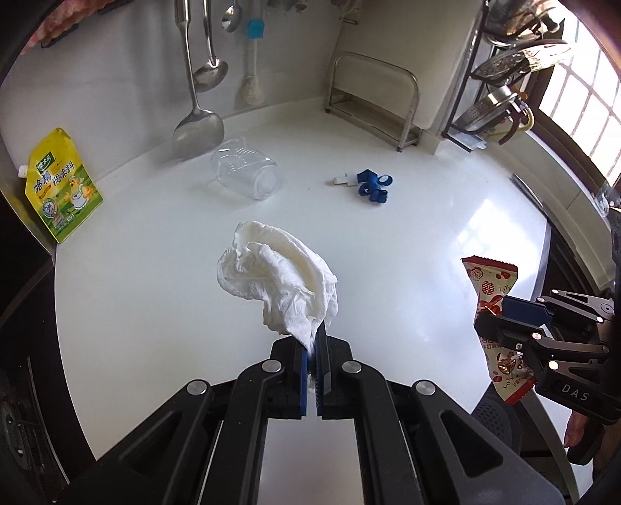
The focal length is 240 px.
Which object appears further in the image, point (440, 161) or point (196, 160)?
point (440, 161)

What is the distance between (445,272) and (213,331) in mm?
281

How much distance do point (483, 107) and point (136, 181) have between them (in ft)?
2.179

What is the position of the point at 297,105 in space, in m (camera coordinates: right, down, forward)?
(-0.030, -0.343, 0.449)

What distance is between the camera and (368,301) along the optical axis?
24.4 centimetres

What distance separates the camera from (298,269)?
0.109 metres

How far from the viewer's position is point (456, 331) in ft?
0.749

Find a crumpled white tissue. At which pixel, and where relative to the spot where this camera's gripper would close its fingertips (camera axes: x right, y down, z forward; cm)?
(279, 279), offset (-1.3, -2.6, -3.1)

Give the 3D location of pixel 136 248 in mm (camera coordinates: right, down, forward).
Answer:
(-233, -15, 256)

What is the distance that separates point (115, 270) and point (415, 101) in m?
0.537

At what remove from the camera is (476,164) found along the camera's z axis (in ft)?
1.490

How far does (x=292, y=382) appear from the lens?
0.075 metres

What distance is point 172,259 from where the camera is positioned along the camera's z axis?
25.2cm

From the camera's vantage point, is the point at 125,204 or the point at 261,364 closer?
the point at 261,364

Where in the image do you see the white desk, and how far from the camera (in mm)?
(155,295), 225 mm

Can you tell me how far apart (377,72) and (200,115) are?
332 mm

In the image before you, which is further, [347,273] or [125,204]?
[125,204]

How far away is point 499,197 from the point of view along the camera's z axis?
393mm

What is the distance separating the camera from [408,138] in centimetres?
42.1
